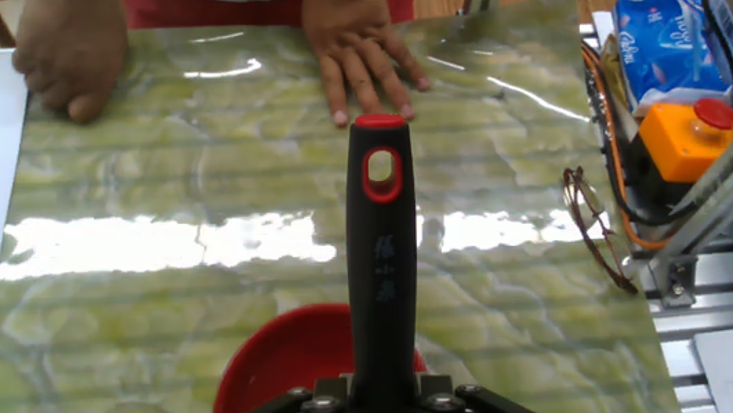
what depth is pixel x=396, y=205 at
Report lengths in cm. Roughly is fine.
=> It's 14 cm away.
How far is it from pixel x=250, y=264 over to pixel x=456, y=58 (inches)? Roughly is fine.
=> Best guess: 13 in.
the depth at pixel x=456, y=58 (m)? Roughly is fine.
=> I'd estimate 0.69 m.
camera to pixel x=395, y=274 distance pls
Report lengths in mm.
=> I'd say 143 mm.
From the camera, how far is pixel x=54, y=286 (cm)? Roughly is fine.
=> Around 56 cm.
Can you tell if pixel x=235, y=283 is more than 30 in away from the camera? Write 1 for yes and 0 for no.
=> 0
